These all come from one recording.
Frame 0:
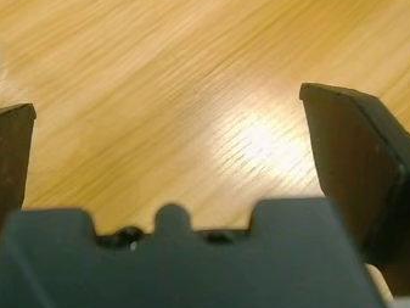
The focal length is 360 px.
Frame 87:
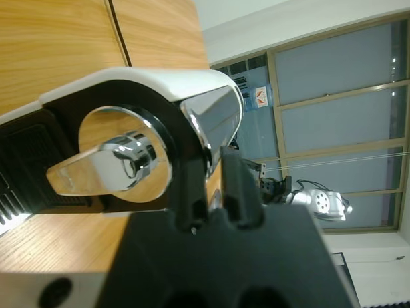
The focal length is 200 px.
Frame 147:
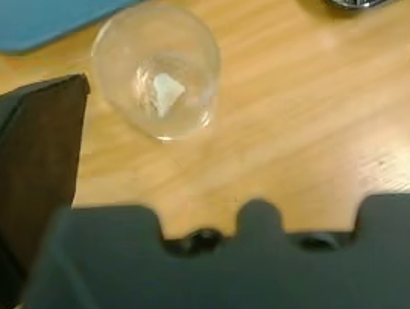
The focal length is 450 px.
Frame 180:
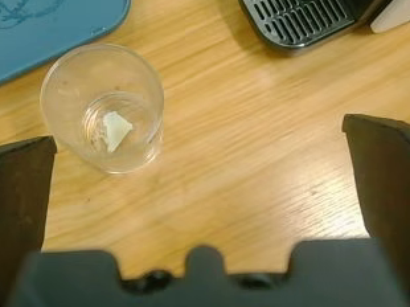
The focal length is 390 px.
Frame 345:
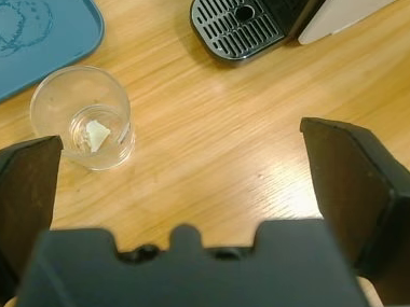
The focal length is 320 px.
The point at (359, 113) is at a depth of thirty-five centimetres.
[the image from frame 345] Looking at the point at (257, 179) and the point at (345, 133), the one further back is the point at (257, 179).
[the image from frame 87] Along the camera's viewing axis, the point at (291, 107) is two hundred twenty centimetres out.
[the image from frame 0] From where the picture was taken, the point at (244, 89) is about twenty-five centimetres away.
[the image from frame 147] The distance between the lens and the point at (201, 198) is thirty-three centimetres.
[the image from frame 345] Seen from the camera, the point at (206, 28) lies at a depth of thirty-two centimetres.
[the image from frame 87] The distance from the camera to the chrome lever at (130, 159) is eleven centimetres.
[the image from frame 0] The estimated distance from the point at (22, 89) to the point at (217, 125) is thirteen centimetres.
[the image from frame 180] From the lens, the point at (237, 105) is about thirty-three centimetres away.
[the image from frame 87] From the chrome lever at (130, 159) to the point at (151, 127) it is two centimetres.
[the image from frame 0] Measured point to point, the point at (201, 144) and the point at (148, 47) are eight centimetres apart.
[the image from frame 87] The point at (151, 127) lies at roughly eleven centimetres from the camera.
